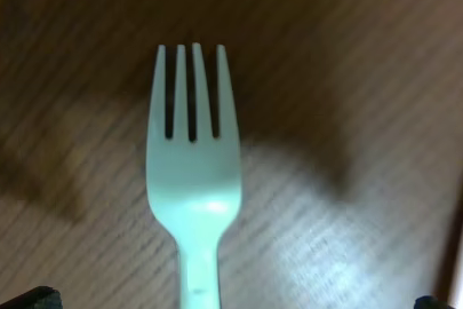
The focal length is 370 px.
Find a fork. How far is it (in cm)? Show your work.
Pixel: (192, 167)
Endpoints: (156, 218), (234, 218)
Span in the image = 234 - 156 = 78 px
True span ~ 2.2 cm
Depth = focal length * true span / span in the image = 370 * 2.2 / 78 = 10.4 cm
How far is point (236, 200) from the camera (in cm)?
10.5
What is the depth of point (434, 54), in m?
0.100
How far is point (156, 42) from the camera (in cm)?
9.6
